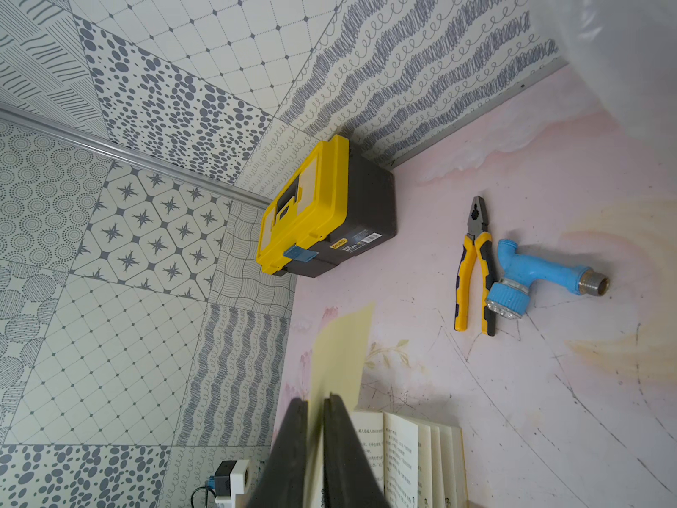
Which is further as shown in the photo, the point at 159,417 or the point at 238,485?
the point at 159,417

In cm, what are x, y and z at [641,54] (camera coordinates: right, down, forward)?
(8.0, -5.0, 8.3)

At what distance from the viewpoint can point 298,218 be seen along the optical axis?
0.540 metres

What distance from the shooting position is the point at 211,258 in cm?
84.3

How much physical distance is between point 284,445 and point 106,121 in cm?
86.7

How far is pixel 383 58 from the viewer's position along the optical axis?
0.426 meters

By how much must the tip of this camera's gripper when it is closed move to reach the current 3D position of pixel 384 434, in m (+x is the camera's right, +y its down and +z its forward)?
(0.077, 0.209, 0.355)

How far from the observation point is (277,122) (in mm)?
582

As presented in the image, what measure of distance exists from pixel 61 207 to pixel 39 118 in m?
0.214

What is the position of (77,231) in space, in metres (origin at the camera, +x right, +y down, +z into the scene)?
(-0.673, -0.053, 0.667)

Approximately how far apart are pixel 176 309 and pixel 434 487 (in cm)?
71.6

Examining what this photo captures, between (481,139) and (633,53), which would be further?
(481,139)

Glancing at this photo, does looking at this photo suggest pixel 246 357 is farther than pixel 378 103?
Yes

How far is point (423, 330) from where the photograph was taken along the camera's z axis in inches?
18.20

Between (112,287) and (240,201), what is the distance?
42.7cm

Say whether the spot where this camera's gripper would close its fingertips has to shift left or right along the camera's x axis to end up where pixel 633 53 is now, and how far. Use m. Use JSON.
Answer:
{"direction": "right", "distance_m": 0.088}

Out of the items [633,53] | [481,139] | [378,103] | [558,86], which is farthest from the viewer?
[378,103]

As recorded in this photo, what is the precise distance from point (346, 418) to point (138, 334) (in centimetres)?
84.3

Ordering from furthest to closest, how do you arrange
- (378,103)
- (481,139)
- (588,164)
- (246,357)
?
(246,357) > (378,103) > (481,139) > (588,164)

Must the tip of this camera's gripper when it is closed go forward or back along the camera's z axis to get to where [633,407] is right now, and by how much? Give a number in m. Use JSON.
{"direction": "forward", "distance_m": 0.170}

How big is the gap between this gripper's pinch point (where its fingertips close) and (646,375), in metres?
0.315

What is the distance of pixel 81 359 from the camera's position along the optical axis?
64.1cm

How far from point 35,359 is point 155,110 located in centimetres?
60.0

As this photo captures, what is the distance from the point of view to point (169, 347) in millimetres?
749

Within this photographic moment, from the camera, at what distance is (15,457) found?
1.840 feet

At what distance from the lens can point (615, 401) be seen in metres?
0.276

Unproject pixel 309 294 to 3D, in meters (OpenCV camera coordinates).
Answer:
(-0.087, 0.110, 0.827)
